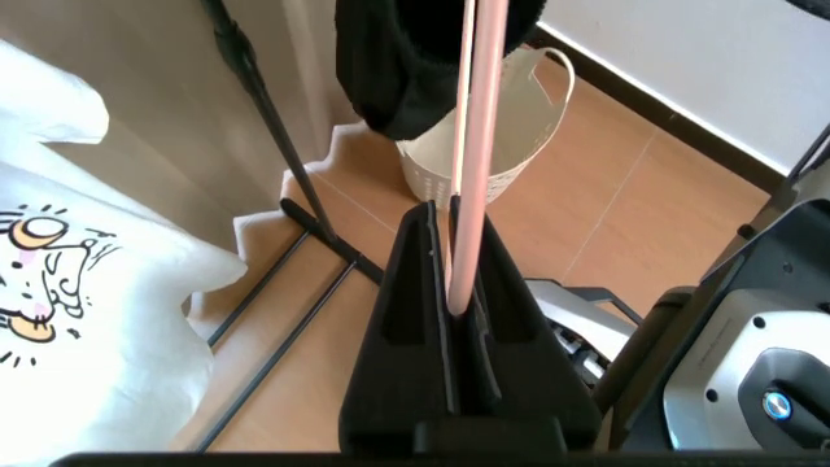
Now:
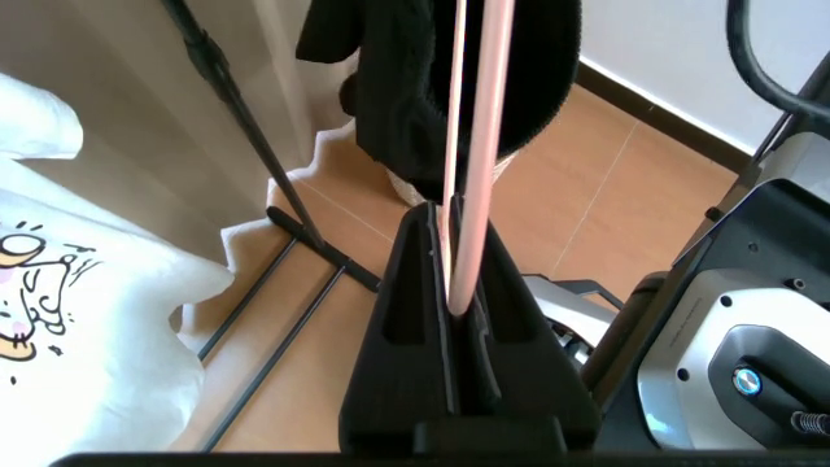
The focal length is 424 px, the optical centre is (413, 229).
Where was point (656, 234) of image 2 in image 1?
[672, 244]
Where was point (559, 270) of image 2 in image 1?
[571, 276]
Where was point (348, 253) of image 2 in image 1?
[359, 249]
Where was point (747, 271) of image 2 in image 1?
[781, 293]
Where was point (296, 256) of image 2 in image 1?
[307, 249]
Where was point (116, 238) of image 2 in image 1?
[135, 224]
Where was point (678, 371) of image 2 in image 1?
[707, 392]
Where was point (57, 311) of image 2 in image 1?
[76, 295]
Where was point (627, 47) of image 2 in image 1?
[651, 53]
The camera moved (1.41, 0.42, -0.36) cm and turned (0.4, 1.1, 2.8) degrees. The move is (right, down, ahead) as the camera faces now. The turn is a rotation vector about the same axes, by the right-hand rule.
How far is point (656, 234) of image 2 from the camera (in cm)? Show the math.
In image 1: (672, 244)
Lens distortion: small
With the camera's turn undone = (672, 244) rotated by (-0.4, -1.1, -2.8) degrees = (661, 234)
Shift in x = 661 − 656 = 5 px, too small to triangulate
Depth by eye ≈ 133.3 cm
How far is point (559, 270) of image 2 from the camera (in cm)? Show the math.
In image 1: (571, 276)
Lens distortion: small
With the camera's turn undone = (571, 276) rotated by (-0.4, -1.1, -2.8) degrees = (564, 271)
Shift in x = 564 − 559 = 5 px, too small to triangulate
Depth by eye ≈ 128.1 cm
